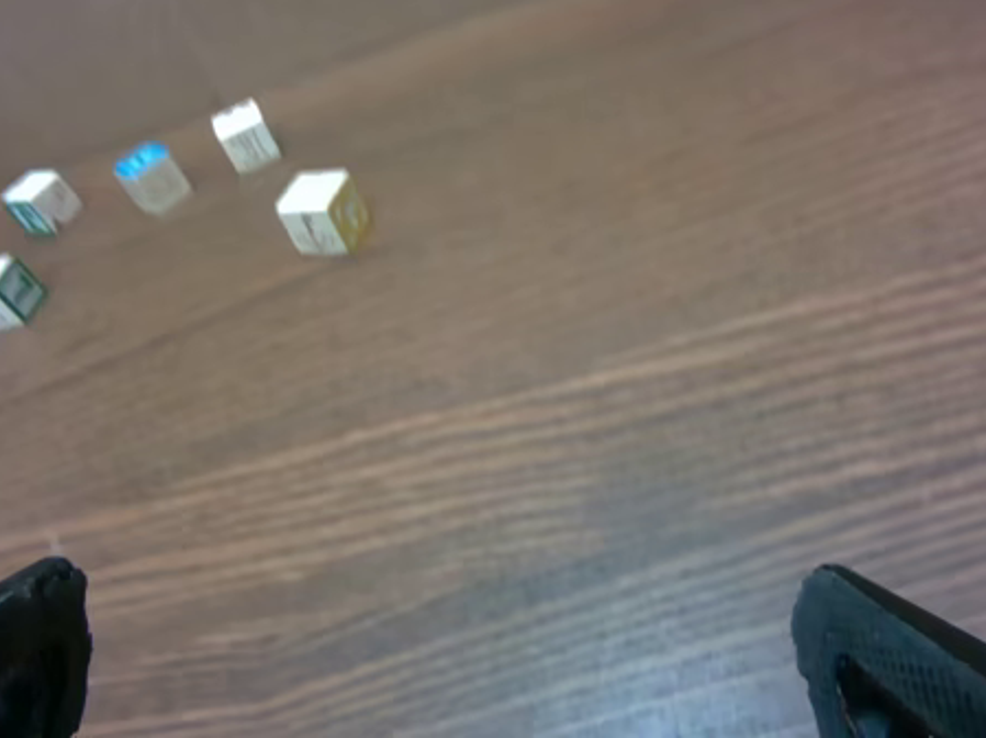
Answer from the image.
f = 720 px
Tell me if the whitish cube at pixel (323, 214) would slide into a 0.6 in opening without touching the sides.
No.
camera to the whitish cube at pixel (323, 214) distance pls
33.6 cm.
